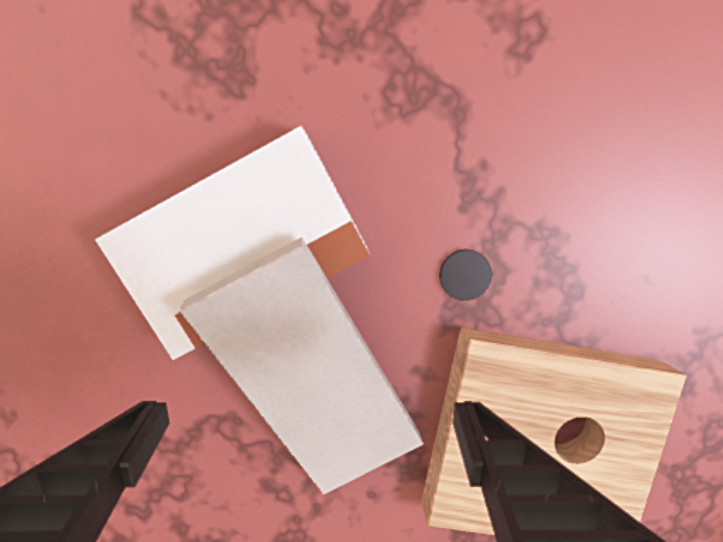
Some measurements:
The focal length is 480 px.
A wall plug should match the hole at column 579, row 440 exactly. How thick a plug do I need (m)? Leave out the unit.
0.02
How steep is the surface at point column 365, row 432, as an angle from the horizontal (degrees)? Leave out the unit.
14
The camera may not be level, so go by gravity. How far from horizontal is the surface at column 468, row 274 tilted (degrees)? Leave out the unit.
0
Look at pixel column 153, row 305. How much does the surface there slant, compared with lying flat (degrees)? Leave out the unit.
0
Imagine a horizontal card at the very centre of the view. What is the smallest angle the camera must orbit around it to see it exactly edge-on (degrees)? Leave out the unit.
79
